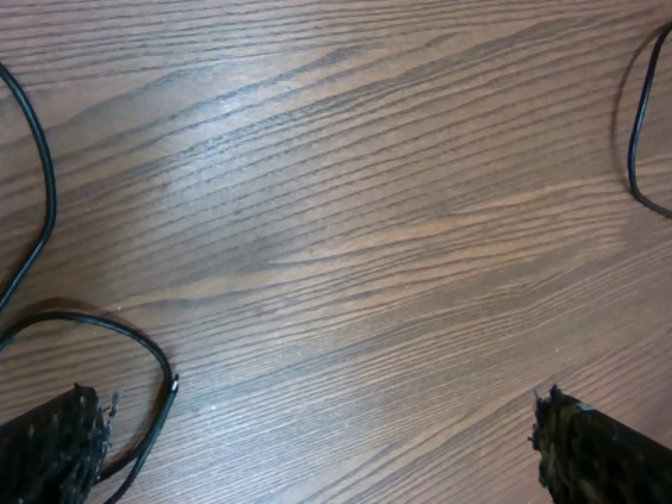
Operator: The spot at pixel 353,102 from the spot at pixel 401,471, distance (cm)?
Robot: The distance is about 27.6 centimetres.
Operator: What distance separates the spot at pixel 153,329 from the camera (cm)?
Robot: That's 26.9 centimetres.
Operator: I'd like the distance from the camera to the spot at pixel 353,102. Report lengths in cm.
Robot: The camera is 28.9 centimetres from the spot at pixel 353,102.
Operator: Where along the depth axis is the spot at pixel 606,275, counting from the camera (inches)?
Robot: 15.6 inches from the camera.
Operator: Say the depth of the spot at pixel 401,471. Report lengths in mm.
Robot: Looks like 354 millimetres.
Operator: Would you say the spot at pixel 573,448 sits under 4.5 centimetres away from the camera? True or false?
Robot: false
